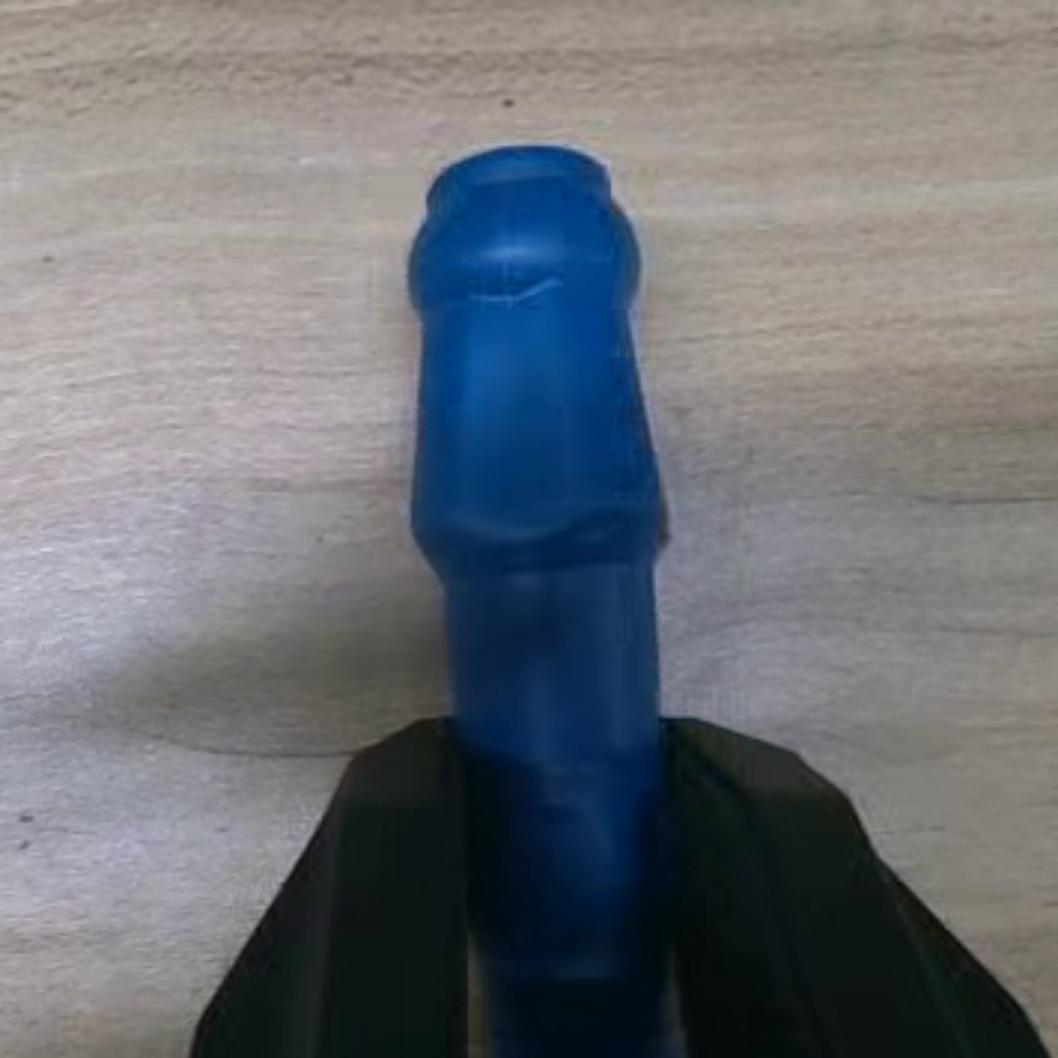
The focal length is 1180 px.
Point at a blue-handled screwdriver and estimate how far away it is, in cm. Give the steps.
Location: (543, 612)
Edges: (455, 723), (657, 713)
Apparent span = sqrt((657 - 455)^2 + (723 - 713)^2) = 202 px
Physical span ≈ 1.5 cm
Distance from the camera = focal length * physical span / apparent span = 1180 * 1.5 / 202 = 8.8 cm
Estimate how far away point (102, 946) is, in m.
0.11
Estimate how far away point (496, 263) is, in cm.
9.0
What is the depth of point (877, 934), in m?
0.07
